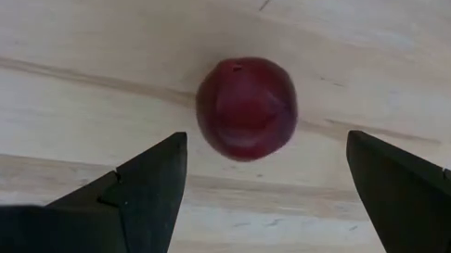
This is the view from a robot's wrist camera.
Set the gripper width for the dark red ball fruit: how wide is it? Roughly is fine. Approximately 4 centimeters
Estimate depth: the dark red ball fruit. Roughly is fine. Approximately 12 centimeters
